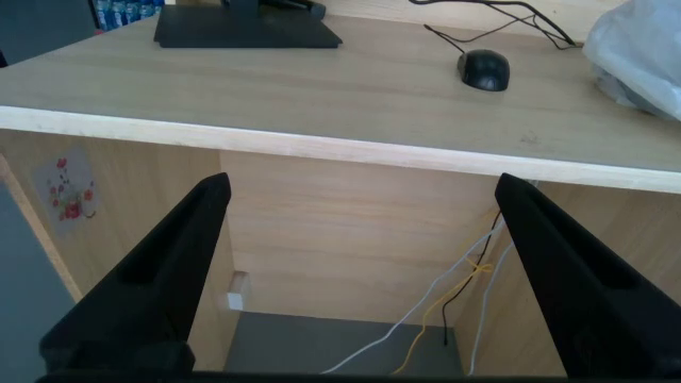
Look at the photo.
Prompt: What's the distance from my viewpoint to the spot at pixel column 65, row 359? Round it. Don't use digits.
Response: Six centimetres.

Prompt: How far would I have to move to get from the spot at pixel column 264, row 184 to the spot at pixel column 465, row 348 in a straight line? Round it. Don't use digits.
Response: Seventy-seven centimetres.

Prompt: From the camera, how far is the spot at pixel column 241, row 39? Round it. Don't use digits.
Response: Forty centimetres.

